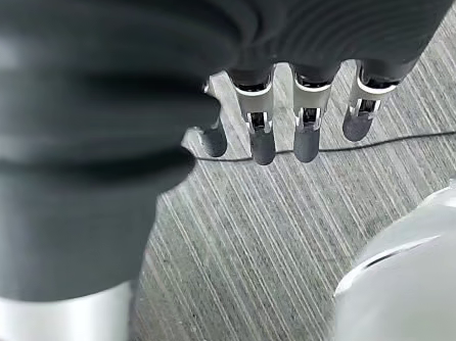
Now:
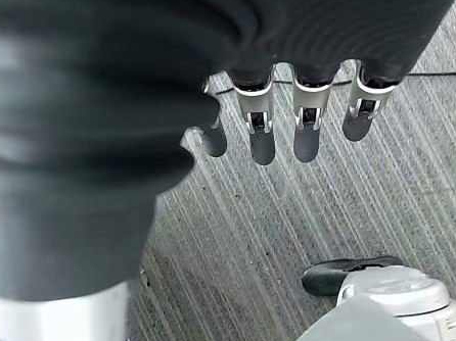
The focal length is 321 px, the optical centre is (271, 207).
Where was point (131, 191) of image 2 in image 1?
on the gripper
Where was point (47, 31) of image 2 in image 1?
on the gripper
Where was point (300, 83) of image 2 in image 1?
on the gripper
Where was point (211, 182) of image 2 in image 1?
hidden
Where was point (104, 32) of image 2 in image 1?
on the gripper
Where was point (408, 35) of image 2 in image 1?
on the gripper
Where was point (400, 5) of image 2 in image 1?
on the gripper
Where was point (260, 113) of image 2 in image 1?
on the gripper
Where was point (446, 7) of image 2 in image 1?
on the gripper
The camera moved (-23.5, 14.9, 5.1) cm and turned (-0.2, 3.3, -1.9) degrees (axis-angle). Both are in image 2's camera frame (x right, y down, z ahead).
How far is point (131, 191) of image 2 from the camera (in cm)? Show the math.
Same point in image 1: it moves with the camera, so can't triangulate
Depth by eye ≈ 5.7 cm
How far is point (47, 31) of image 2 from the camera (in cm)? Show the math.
Same point in image 1: it moves with the camera, so can't triangulate
Depth by eye ≈ 3.8 cm
